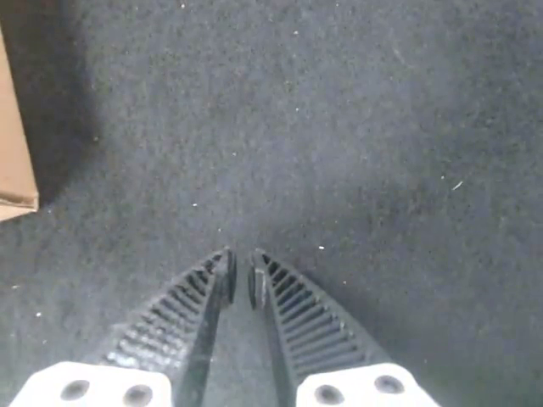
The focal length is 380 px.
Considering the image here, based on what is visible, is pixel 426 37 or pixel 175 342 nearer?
pixel 175 342

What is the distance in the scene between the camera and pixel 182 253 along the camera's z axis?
0.14m

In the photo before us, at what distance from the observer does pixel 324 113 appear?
13.7 cm

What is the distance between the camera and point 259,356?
13.2cm

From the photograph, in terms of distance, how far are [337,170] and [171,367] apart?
8.4 cm

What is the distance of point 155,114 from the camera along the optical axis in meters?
0.14

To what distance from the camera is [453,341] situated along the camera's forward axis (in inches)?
5.11

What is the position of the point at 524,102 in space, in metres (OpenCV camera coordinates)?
(0.088, -0.033, 0.131)

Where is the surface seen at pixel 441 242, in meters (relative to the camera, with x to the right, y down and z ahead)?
(0.061, 0.015, 0.134)

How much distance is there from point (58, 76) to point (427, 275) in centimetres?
15.3

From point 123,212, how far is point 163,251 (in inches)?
0.81

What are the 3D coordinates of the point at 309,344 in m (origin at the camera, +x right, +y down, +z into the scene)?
(0.010, 0.035, 0.091)

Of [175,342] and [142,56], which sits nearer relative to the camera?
[175,342]

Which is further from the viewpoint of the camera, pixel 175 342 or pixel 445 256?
pixel 445 256

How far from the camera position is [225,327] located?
13.2cm

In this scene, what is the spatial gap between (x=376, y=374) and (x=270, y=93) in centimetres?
9.7

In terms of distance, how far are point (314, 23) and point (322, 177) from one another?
5.5cm

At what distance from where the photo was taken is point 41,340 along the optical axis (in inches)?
5.60

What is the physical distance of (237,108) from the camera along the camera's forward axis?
0.457ft

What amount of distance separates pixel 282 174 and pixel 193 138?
35mm

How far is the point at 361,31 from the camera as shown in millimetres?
136
